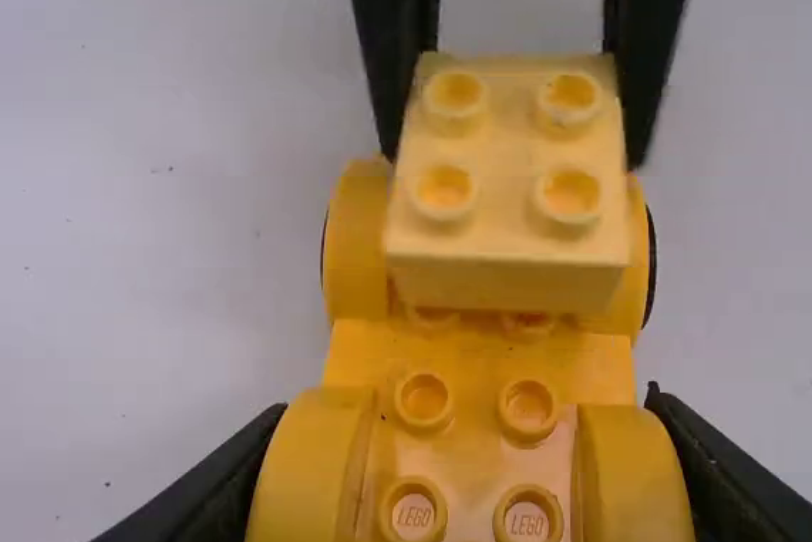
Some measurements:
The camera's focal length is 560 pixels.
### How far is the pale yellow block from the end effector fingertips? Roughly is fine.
4 centimeters.

